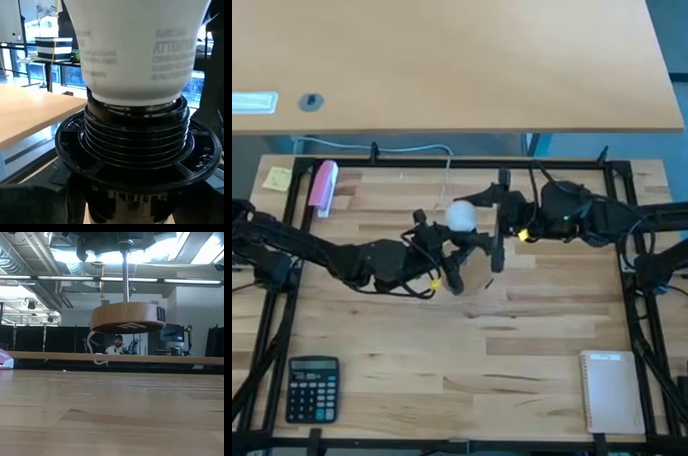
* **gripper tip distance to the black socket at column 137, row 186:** 4.8 cm
